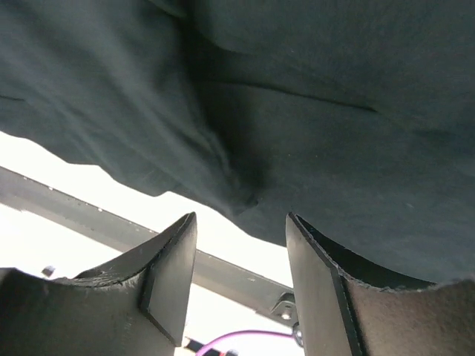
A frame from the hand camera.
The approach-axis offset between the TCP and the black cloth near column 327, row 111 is 0.030 m.
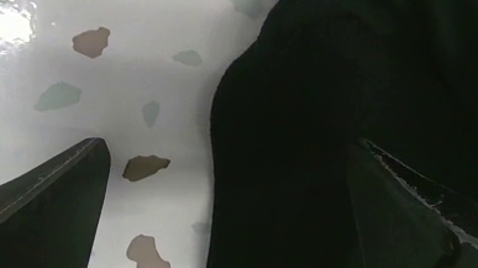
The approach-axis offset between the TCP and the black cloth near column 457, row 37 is 0.029 m.
